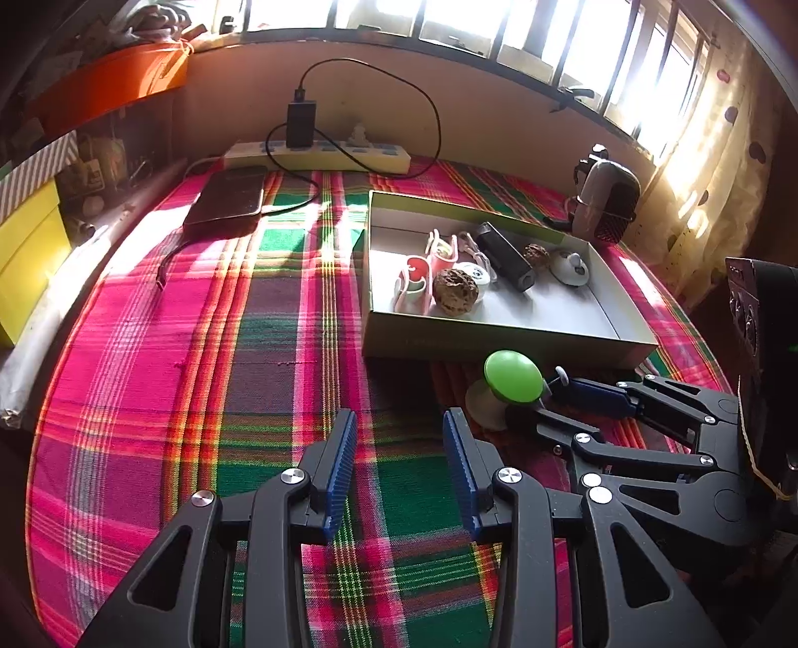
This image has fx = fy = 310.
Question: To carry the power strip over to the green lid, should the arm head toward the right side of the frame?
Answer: yes

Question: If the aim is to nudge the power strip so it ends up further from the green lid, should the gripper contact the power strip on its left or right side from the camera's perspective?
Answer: right

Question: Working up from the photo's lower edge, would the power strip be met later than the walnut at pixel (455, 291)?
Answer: yes

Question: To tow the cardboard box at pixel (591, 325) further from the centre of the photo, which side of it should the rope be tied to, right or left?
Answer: right

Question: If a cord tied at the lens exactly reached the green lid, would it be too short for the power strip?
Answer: yes

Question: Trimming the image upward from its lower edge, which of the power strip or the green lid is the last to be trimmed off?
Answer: the power strip

